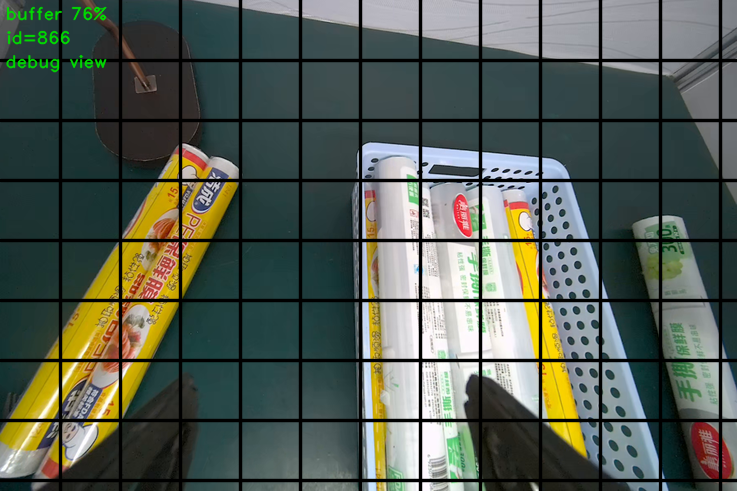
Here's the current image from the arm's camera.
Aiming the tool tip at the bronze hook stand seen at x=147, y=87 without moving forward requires 242 millimeters to the left and 84 millimeters up.
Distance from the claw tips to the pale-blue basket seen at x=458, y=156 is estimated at 296 millimeters.
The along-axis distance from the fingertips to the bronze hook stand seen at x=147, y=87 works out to 339 millimeters.
